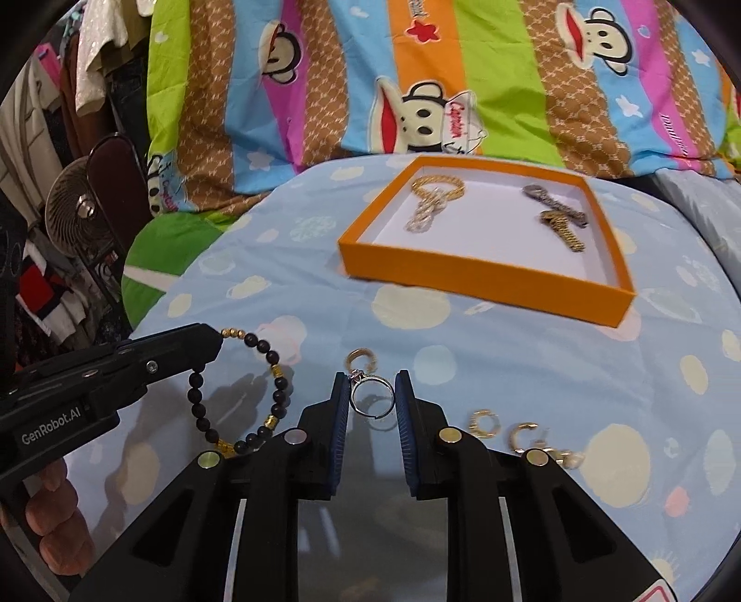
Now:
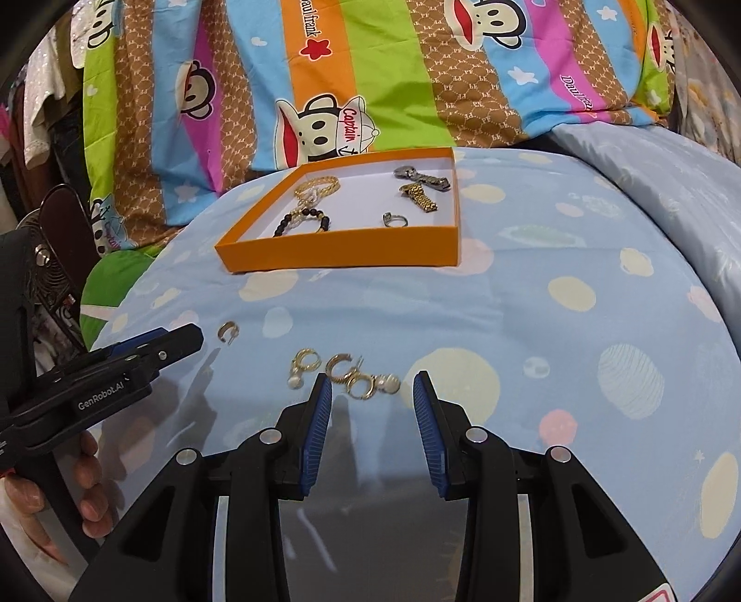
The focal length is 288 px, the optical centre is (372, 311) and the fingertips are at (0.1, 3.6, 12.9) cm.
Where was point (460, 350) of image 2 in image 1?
[628, 429]
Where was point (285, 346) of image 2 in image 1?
[451, 398]
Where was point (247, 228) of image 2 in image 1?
[368, 224]
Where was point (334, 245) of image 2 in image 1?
[494, 276]
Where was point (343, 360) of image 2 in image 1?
[525, 428]
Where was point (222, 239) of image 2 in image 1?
[345, 234]
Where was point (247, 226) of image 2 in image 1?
[369, 221]
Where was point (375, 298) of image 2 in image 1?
[553, 357]
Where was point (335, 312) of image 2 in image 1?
[508, 365]
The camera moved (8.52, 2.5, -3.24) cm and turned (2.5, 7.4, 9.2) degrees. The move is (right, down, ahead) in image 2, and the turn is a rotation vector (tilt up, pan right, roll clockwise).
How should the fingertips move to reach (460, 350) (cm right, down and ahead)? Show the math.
Match in image 1: (628, 429)
Lens distortion: too large to triangulate
Estimated depth ≈ 14.7 cm
Right of the camera ≈ 4.7 cm
Down from the camera ≈ 2.1 cm
From the fingertips = (right, down, depth) − fingertips = (4.7, 2.1, 14.7) − (0.1, 3.6, 12.9) = (4.6, -1.5, 1.8) cm
Would the fingertips close on that exact spot? no
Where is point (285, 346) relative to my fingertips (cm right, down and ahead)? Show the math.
Match in image 1: (451, 398)
Lens distortion: small
Without the rotation = (451, 398) rotated by (-2.5, -7.4, -9.2) degrees = (427, 398)
Parallax in x = 427 − 285 = 142 px
Pixels from centre = 427 − 372 = 55 px
Depth = (focal length × move right − pixels from centre × move ahead) / parallax = (288 × 8.52 − 55 × (-3.24)) / 142 = (2453.76 − (-178.2)) / 142 = 2631.96 / 142 = 18.5 cm
Right of the camera ≈ -5.8 cm
Down from the camera ≈ 2.3 cm
From the fingertips = (right, down, depth) − fingertips = (-5.8, 2.3, 18.5) − (0.1, 3.6, 12.9) = (-5.9, -1.3, 5.6) cm
Would the fingertips close on that exact spot? no
